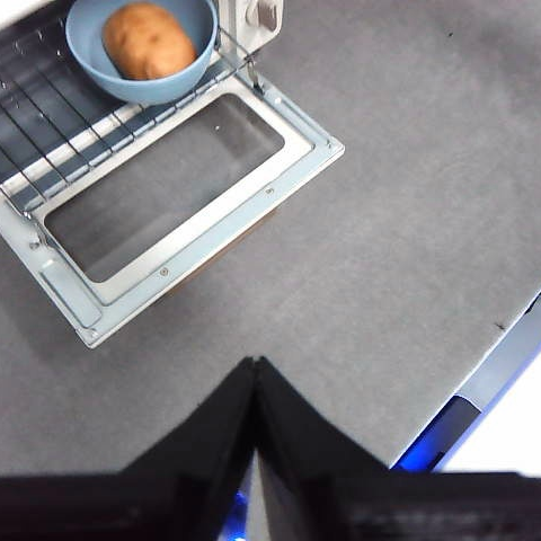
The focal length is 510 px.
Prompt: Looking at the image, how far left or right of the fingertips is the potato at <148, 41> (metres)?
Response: 0.088 left

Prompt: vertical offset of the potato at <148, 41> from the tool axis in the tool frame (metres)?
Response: 0.100 up

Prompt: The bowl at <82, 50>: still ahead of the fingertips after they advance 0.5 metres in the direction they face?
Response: No.

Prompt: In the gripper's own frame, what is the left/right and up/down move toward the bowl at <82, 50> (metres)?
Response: 0.149 left and 0.095 up

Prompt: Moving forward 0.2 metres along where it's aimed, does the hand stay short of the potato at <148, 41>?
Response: Yes.

